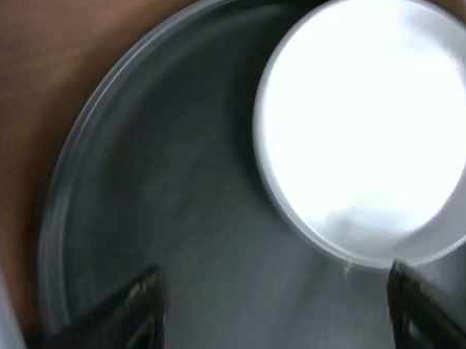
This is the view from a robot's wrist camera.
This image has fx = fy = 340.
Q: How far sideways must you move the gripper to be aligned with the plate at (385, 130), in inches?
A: 3.1 in right to line up with the plate at (385, 130).
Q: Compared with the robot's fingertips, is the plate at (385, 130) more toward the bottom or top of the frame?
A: The plate at (385, 130) is closer to the top edge than the robot's fingertips.
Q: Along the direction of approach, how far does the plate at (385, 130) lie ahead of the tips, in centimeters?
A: Looks like 16.9 cm.
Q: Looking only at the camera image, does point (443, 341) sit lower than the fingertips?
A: Yes.
